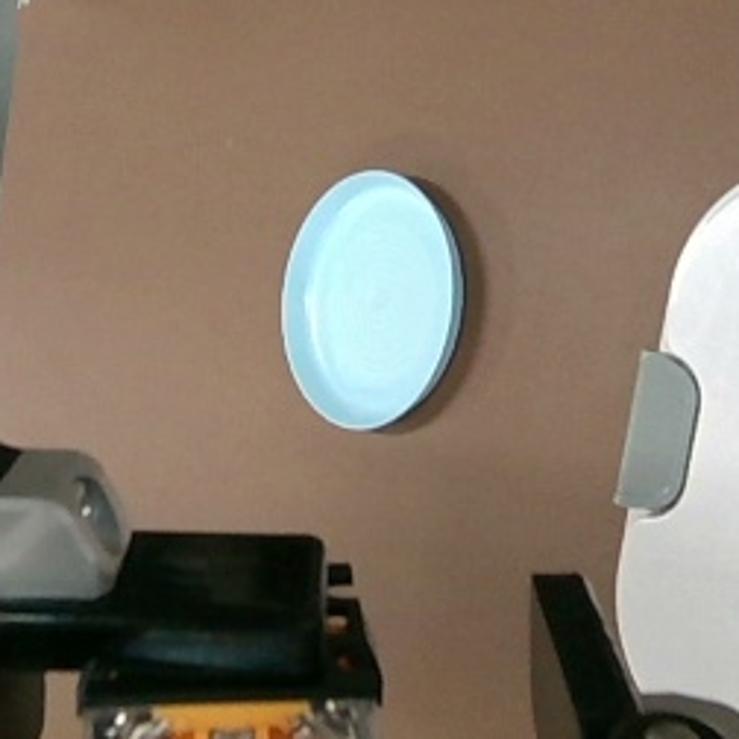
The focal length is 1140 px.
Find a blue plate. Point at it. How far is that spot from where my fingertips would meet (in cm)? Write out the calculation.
Where the fingertips would meet: at (281, 617), depth ≈ 16.4 cm
Blue plate: at (370, 280), depth ≈ 82.0 cm
Ahead = object depth - fingertip depth = 82.0 - 16.4 = 65.6 cm
Right of the fingertips ≈ 2.1 cm
Down from the fingertips ≈ -0.5 cm
Distance = √(ahead² + right² + down²) = √(65.6² + 2.1² + (-0.5)²) = 65.6 cm
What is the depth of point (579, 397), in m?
0.68
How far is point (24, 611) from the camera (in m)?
0.15
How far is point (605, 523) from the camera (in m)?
0.66
